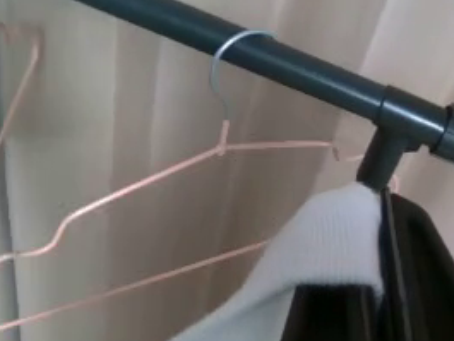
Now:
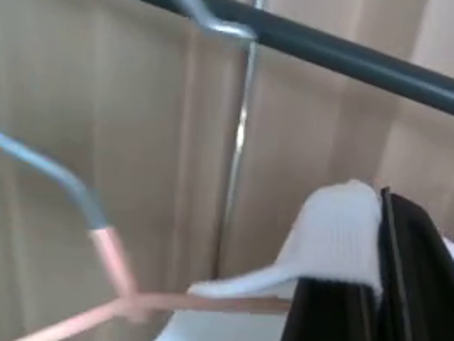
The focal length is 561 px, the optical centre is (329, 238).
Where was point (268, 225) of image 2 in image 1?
[58, 148]
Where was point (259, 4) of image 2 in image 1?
out of view
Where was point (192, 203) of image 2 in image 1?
out of view
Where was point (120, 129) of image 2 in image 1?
out of view
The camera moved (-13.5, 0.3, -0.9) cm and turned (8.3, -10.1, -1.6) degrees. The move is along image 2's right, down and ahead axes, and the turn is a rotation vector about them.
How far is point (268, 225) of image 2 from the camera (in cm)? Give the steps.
In image 1: (58, 148)
Lens distortion: small
Without the rotation = (58, 148) rotated by (-8.3, 10.1, 1.6) degrees = (175, 228)
Shift in x = 175 - 268 = -93 px
Pixels from centre = 175 - 329 = -154 px
Depth = (focal length * move right - pixels from centre * move ahead) / shift = (561 * (-13.5) - (-154) * (-0.9)) / (-93) = (-7573.5 - 138.6) / (-93) = -7712.1 / (-93) = 82.9 cm
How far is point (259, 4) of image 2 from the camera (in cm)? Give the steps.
In image 1: out of view, so can't triangulate
Depth ≈ 65.6 cm
